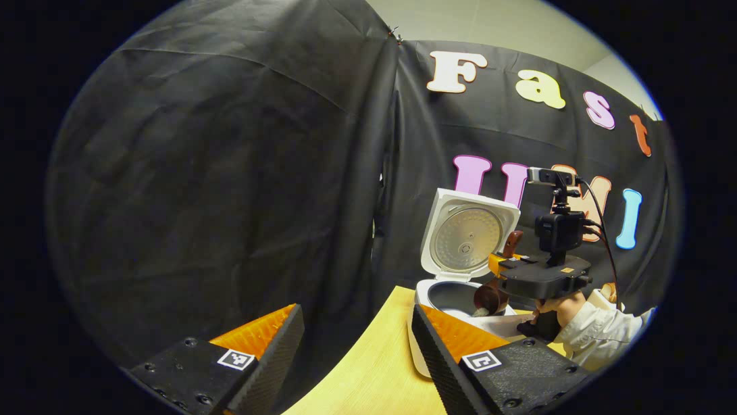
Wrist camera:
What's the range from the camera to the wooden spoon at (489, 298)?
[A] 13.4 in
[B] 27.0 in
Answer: A
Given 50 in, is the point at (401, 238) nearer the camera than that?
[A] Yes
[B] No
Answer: A
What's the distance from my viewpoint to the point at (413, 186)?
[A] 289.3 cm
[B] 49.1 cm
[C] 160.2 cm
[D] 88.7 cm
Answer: D
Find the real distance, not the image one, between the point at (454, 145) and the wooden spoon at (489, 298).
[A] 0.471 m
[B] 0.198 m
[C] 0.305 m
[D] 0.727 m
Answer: D
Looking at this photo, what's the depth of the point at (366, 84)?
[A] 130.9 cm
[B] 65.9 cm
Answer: B
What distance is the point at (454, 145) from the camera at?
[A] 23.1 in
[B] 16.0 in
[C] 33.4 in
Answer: C
